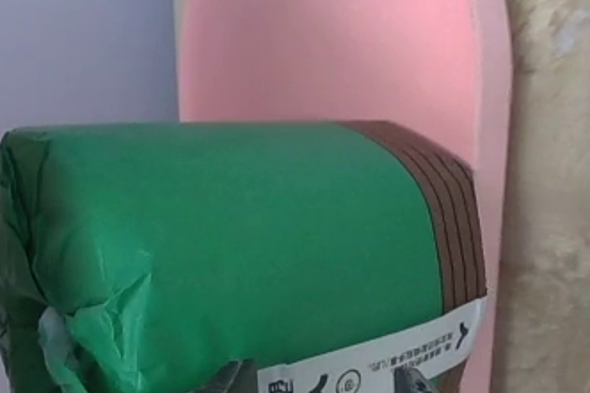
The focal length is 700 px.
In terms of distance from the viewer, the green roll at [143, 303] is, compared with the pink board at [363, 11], closer.
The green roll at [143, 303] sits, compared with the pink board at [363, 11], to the left in the photo.
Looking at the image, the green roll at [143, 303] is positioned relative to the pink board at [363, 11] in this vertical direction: down.
